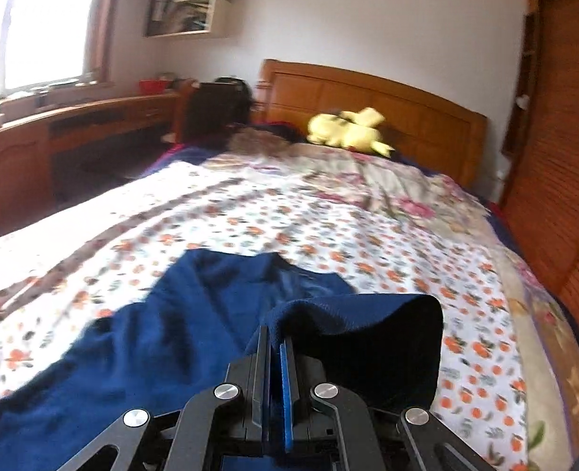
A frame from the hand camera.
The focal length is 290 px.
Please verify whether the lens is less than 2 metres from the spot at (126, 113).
yep
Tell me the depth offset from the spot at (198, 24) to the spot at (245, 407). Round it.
around -1.5 metres
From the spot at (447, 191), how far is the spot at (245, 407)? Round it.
around 1.5 metres
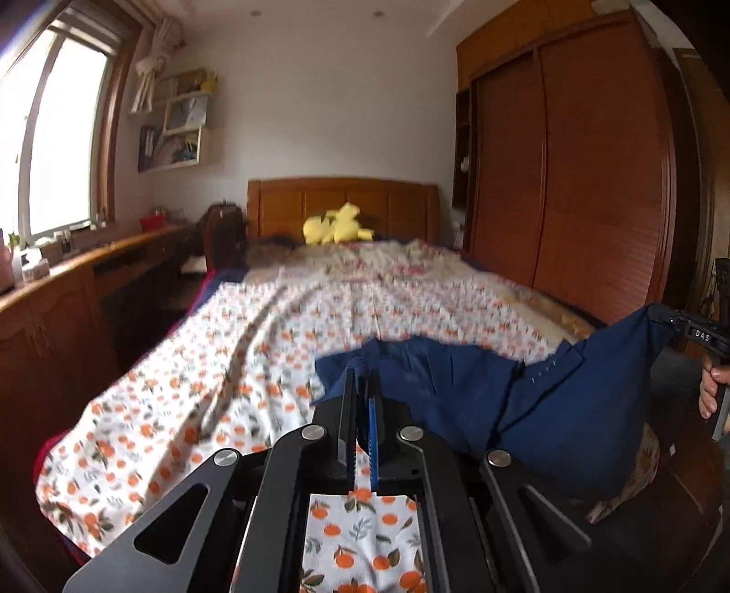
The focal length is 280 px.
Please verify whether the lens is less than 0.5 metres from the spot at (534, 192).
nope
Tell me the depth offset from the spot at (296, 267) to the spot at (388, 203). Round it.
around 0.5 metres
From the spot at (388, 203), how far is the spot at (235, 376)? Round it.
around 1.8 metres
